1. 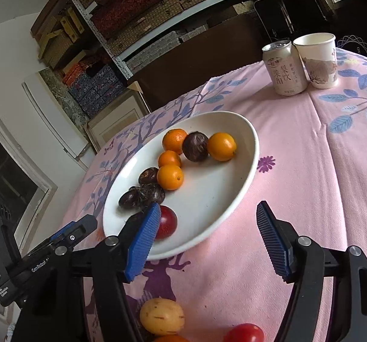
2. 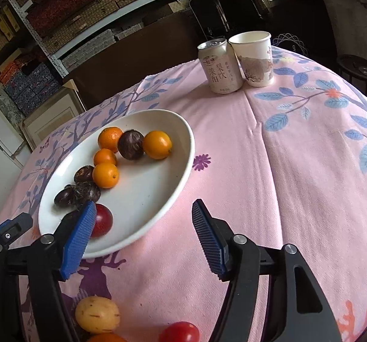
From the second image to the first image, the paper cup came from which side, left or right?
left
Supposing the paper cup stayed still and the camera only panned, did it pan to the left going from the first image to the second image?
no
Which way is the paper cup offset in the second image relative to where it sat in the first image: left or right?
left
